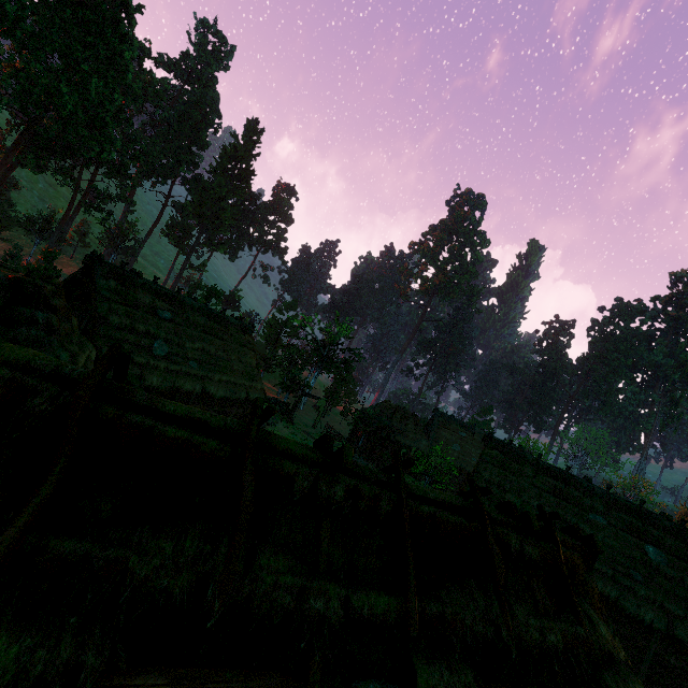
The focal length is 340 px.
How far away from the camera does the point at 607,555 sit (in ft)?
60.8

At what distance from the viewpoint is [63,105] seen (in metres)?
30.2

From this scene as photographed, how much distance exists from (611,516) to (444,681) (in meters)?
22.8

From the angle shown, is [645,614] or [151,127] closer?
[645,614]

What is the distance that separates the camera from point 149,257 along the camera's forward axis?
2857 inches

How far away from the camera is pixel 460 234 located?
73.8m

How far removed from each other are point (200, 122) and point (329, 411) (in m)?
48.3

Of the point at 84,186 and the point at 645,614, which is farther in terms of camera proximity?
the point at 84,186

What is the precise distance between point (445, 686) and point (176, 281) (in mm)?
61961

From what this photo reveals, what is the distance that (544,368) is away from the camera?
7194 cm

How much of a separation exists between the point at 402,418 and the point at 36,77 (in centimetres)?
4596

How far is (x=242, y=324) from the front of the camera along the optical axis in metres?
26.9

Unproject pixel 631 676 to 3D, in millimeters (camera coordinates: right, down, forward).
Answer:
(4673, 5406, 5590)

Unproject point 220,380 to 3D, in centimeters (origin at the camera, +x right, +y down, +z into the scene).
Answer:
(-801, 234, 2239)

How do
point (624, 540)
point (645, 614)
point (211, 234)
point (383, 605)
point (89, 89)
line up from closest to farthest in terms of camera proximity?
point (383, 605) → point (645, 614) → point (624, 540) → point (89, 89) → point (211, 234)

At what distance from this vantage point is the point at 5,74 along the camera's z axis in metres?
30.1

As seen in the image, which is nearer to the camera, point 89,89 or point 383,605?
point 383,605

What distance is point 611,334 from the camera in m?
67.9

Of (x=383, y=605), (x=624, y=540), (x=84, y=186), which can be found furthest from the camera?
(x=84, y=186)

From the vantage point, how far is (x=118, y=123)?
39.2m

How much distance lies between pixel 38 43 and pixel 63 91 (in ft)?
17.8

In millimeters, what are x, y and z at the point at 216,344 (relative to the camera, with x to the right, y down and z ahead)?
(-8610, 36, 23250)

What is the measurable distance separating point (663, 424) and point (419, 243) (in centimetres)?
5786
